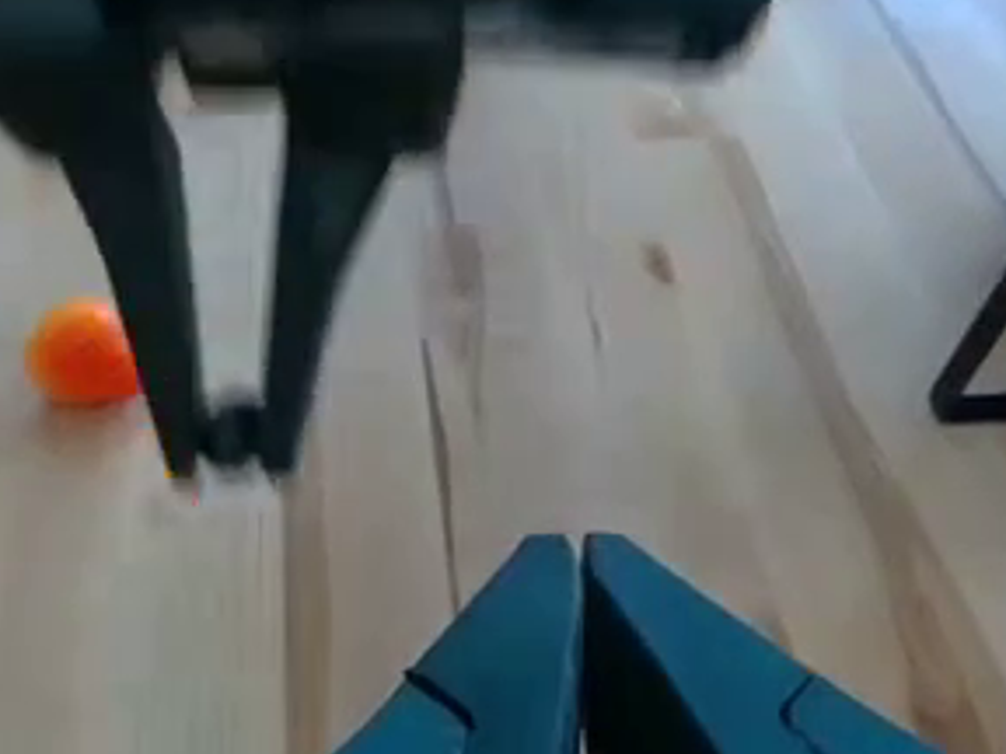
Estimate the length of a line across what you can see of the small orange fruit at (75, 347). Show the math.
Actual size ≈ 2.8 cm
Opposite edges: (63, 305), (92, 402)
Apparent size = √((92 − 63)² + (402 − 305)²) = 101 px
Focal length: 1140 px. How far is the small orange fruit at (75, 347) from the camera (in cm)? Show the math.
Distance = focal length × actual size / apparent size = 1140 × 2.8 / 101 = 31.6 cm
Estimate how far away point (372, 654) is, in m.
0.289
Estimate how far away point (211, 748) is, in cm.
26.9
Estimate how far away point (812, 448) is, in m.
0.344
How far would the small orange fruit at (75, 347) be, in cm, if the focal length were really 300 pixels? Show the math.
Distance = focal length × actual size / apparent size = 300 × 2.8 / 101 = 8.3 cm
